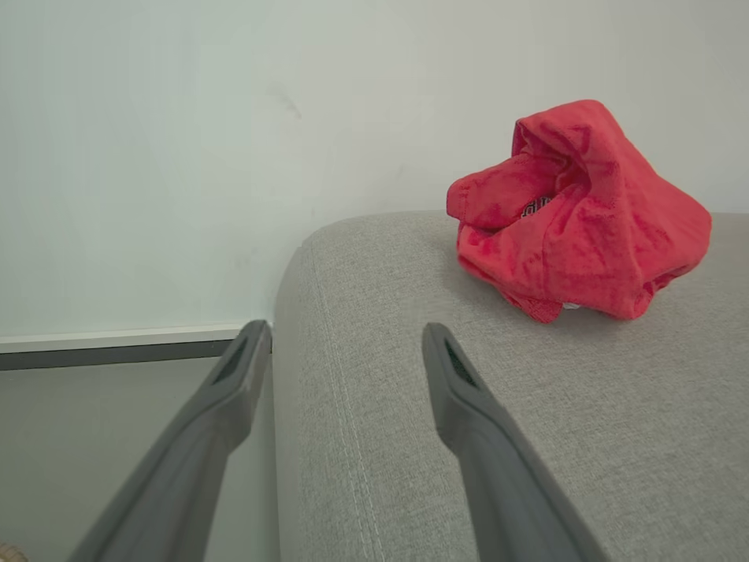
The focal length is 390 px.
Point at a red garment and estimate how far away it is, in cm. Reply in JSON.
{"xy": [581, 233], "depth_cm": 21.8}
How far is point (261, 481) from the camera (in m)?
0.533
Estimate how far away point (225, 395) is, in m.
0.082
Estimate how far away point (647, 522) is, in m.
0.162
